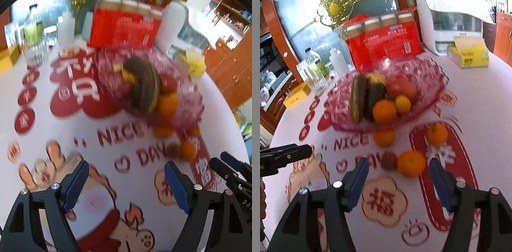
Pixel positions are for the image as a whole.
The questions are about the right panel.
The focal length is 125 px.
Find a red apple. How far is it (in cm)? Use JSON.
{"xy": [401, 88], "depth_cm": 25.0}
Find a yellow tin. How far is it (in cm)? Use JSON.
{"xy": [296, 94], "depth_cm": 44.2}
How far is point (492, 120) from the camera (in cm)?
22.7
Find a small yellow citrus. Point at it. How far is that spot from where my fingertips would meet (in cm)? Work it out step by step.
Where the fingertips would meet: pixel (399, 161), depth ≈ 12.9 cm
Small yellow citrus: pixel (402, 103), depth ≈ 24.2 cm
Ahead = object depth − fingertip depth = 24.2 − 12.9 = 11.3 cm
Right of the fingertips ≈ 0.7 cm
Down from the fingertips ≈ -8.3 cm
Distance = √(ahead² + right² + down²) = √(11.3² + 0.7² + (-8.3)²) = 14.0 cm
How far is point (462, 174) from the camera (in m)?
0.182
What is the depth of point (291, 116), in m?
0.410
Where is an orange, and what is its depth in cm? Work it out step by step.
Position in the image: (384, 111)
Edge pixels: (372, 112), (397, 110)
Apparent size = √((397 − 372)² + (112 − 110)²) = 25 px
Physical size ≈ 4.5 cm
Distance = focal length × physical size / apparent size = 125 × 4.5 / 25 = 22.5 cm
